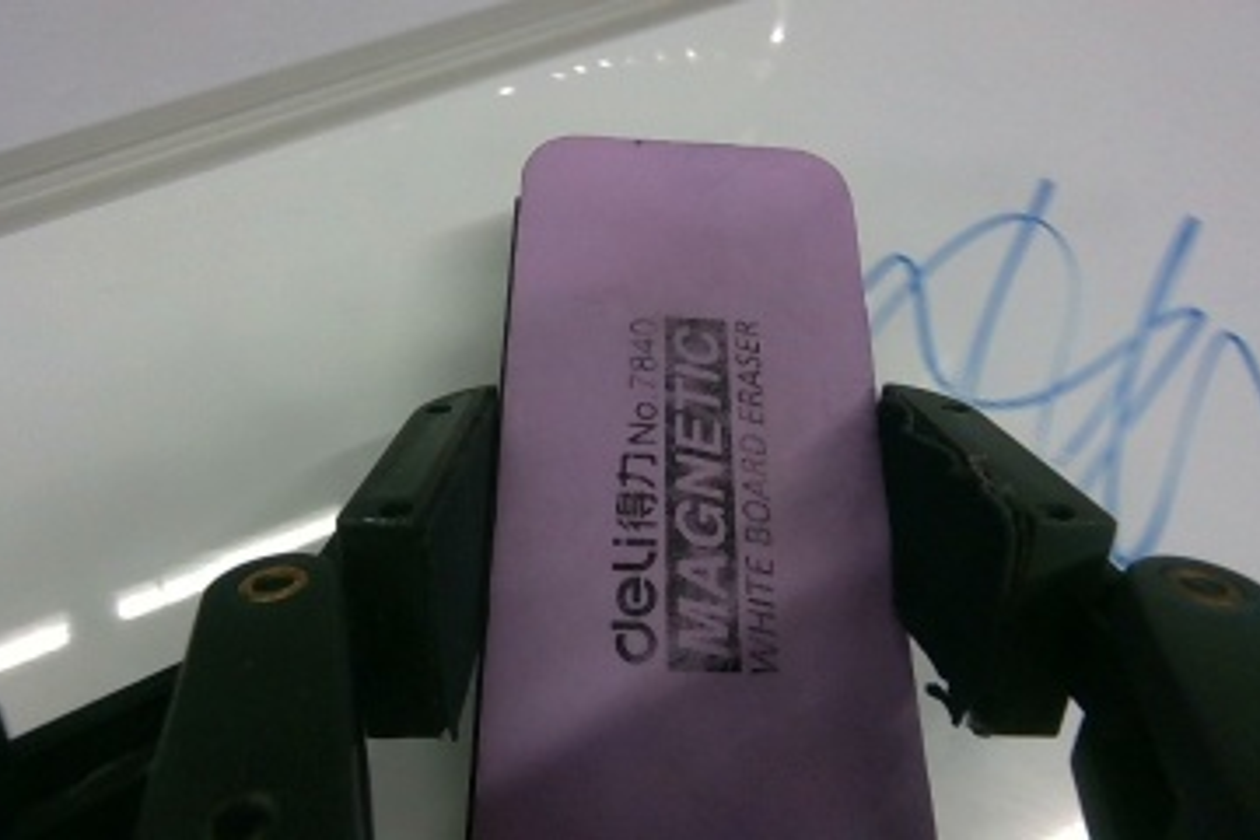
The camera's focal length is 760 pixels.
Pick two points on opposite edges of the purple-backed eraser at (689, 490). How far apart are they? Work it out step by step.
Physical size ≈ 4.4 cm
Edge pixels: (498, 490), (880, 490)
Size in pixels = 880 - 498 = 382 px
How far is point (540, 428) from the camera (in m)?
0.088
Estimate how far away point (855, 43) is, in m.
0.168
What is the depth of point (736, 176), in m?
0.103
